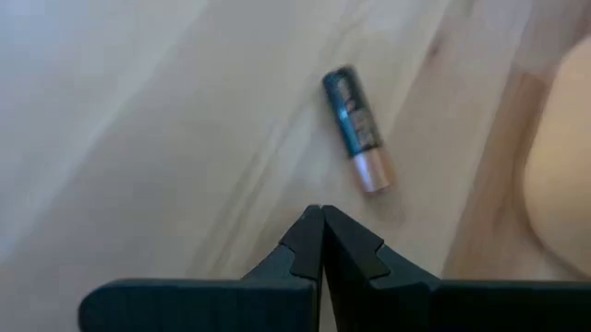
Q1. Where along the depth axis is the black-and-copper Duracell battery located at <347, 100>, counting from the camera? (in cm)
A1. 11.6 cm or so.

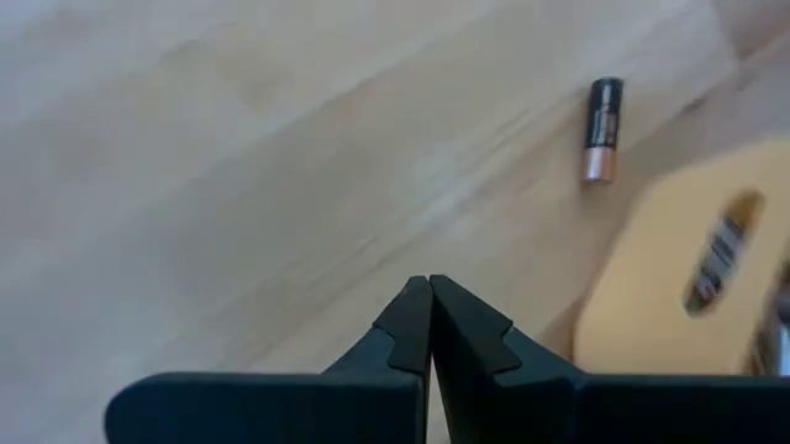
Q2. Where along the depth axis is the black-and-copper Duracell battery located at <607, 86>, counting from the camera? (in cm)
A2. 18.6 cm or so.

